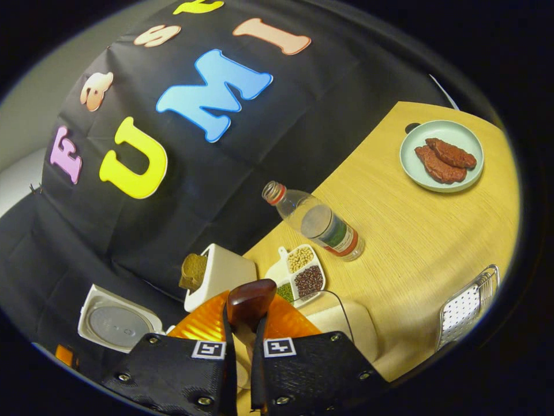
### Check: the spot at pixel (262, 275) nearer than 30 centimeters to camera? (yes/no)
No

